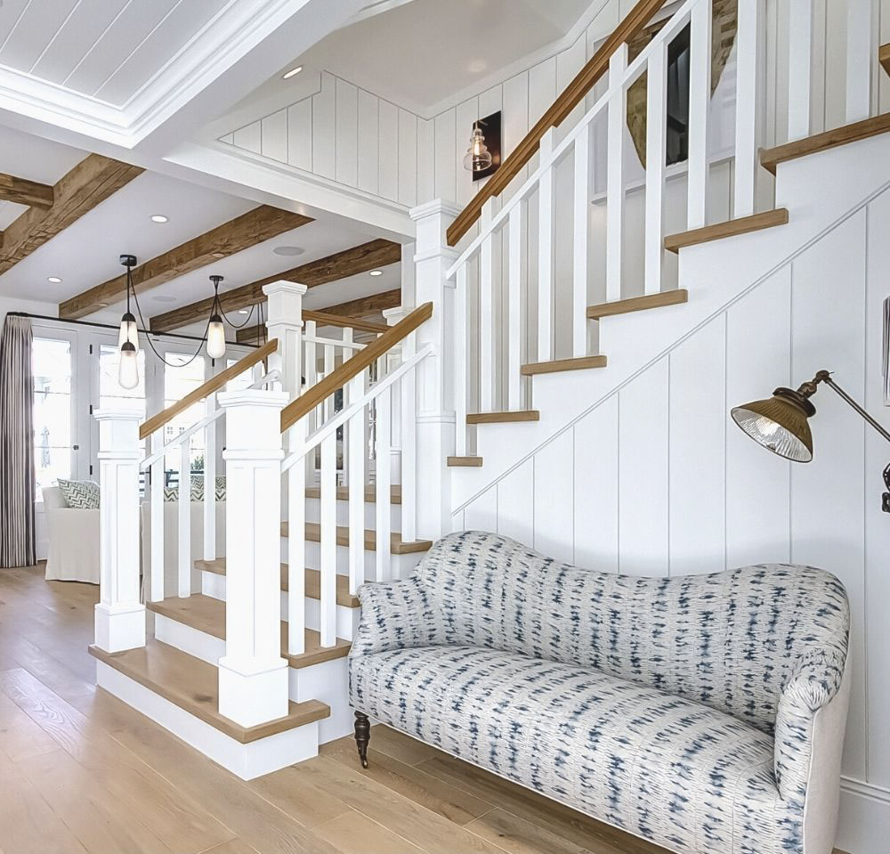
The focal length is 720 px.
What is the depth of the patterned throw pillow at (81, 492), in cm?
610.2
